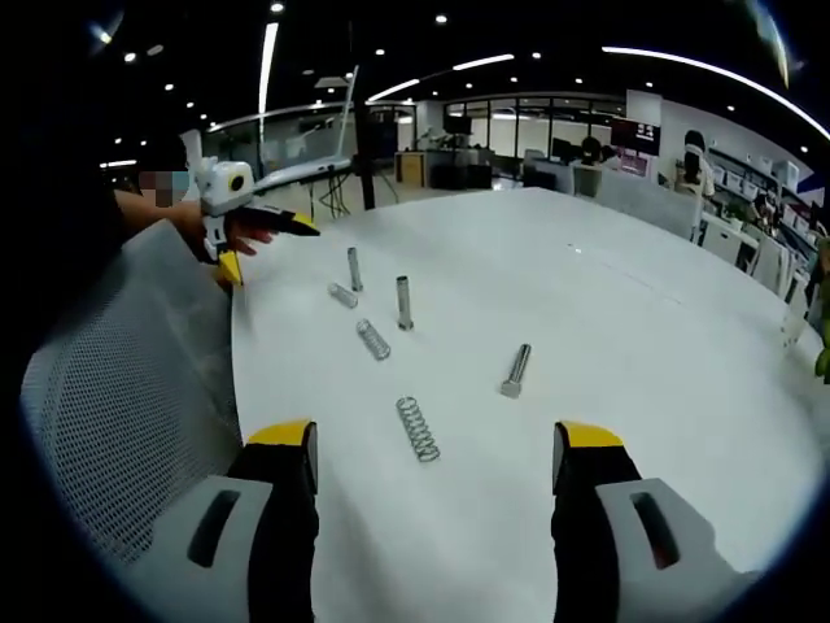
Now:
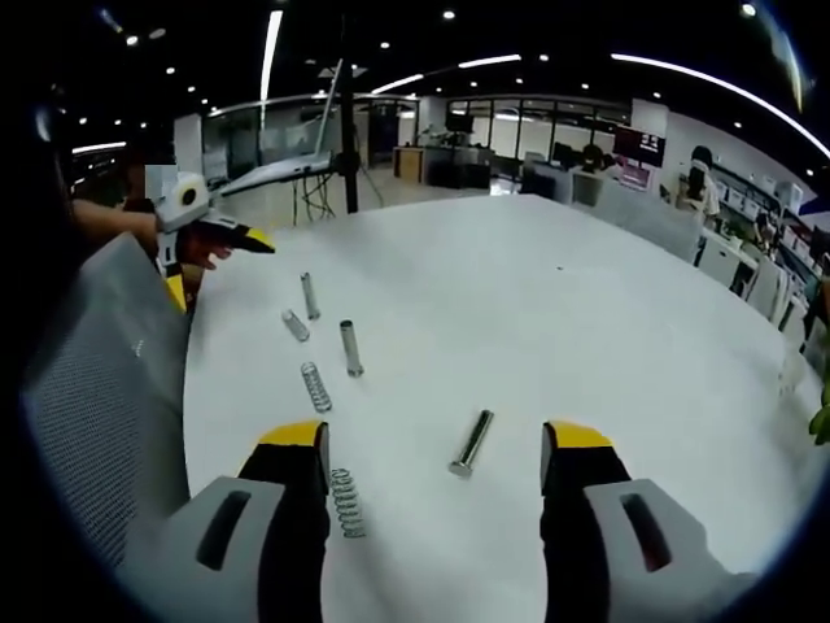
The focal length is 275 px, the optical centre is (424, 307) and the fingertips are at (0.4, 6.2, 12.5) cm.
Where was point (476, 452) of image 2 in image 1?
[523, 371]
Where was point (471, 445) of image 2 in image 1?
[517, 367]
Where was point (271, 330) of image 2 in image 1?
[319, 301]
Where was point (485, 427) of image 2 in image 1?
[525, 355]
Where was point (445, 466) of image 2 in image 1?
[495, 389]
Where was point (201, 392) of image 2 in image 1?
[253, 363]
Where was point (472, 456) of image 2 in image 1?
[520, 374]
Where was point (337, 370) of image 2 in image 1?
[390, 325]
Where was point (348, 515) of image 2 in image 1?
[419, 434]
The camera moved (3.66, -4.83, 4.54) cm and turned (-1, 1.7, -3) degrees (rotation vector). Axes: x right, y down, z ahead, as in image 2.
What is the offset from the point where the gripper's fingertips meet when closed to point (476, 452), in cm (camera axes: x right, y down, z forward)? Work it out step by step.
In image 1: (523, 371)
Lens distortion: too large to triangulate
Depth ≈ 18.5 cm
Right of the camera ≈ 3.9 cm
Down from the camera ≈ 11.0 cm
From the fingertips = (right, down, depth) − fingertips = (3.9, 11.0, 18.5) − (0.4, 6.2, 12.5) = (3.5, 4.8, 6.0) cm
If I closed now, would that point be between the fingertips? no
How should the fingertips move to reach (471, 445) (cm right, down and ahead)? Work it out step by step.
In image 1: (517, 367)
Lens distortion: too large to triangulate
Depth ≈ 18.7 cm
Right of the camera ≈ 3.5 cm
Down from the camera ≈ 10.5 cm
From the fingertips = (right, down, depth) − fingertips = (3.5, 10.5, 18.7) − (0.4, 6.2, 12.5) = (3.1, 4.3, 6.2) cm
If I closed now, would that point be between the fingertips? no
